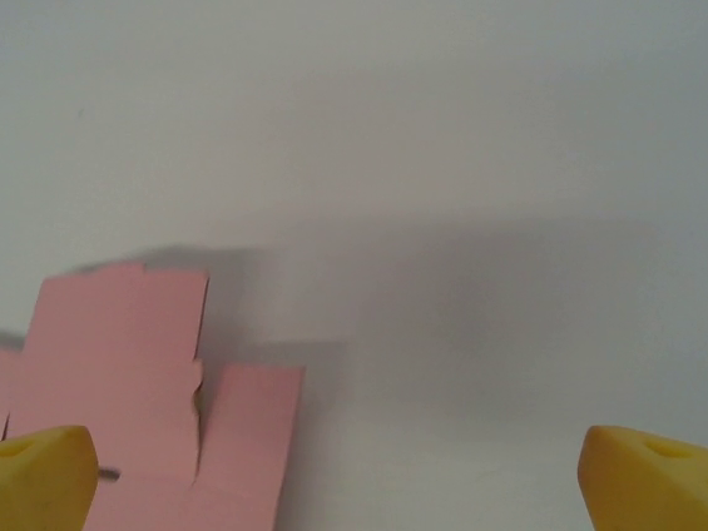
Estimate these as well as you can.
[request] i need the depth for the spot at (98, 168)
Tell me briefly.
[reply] 27.7 centimeters.
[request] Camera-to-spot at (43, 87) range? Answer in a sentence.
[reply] Its depth is about 31.2 centimeters.
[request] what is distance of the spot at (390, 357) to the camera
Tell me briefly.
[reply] Maybe 21.3 centimeters.
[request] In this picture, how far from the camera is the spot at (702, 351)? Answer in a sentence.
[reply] It's roughly 20.1 centimeters from the lens.
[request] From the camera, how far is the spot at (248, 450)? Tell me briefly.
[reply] Roughly 19.2 centimeters.
